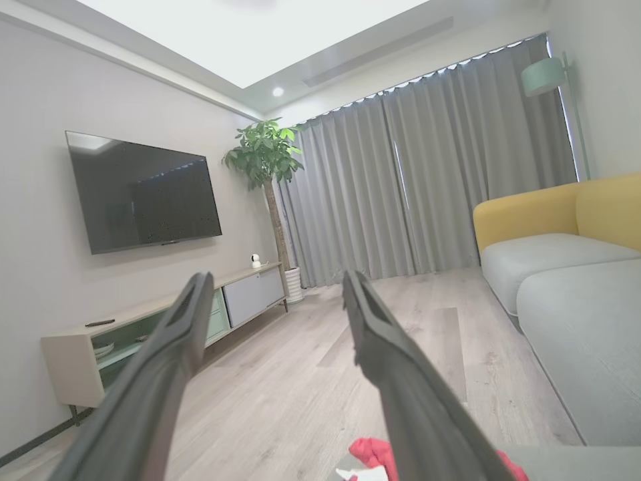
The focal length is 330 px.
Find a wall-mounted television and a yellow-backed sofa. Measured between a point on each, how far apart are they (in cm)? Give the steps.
Wall-mounted television: at (142, 193), depth ≈ 222.4 cm
Yellow-backed sofa: at (617, 213), depth ≈ 163.8 cm
Difference in the image plane ≈ 271.6 cm
Depth difference = 222.4 - 163.8 = 58.6 cm
Distance = sqrt(difference in the image plane^2 + depth difference^2) = sqrt(271.6^2 + 58.6^2) = 277.8 cm
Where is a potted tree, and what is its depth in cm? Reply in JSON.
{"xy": [264, 153], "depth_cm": 325.8}
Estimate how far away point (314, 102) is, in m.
3.824
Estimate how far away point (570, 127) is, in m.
2.784
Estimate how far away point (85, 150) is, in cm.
190.7
